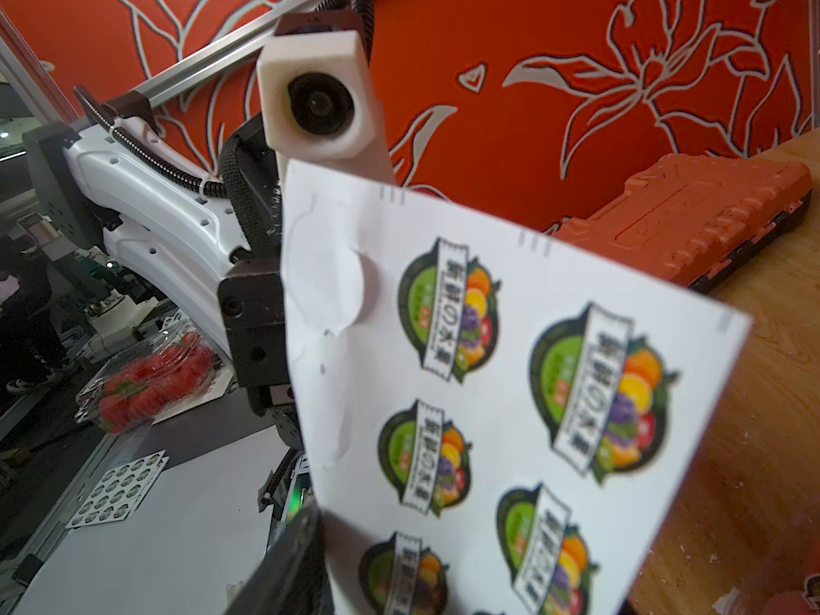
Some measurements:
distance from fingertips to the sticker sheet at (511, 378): 2.1 in
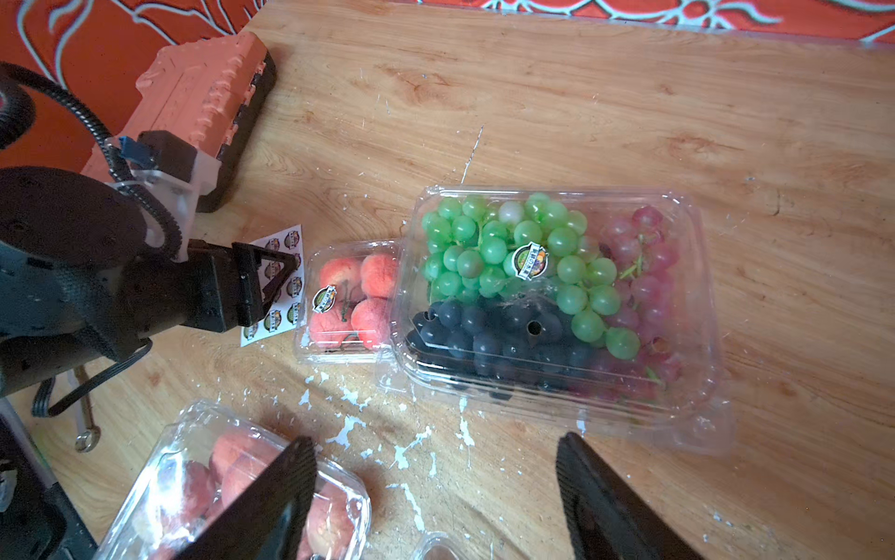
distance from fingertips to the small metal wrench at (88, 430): 17.0 in
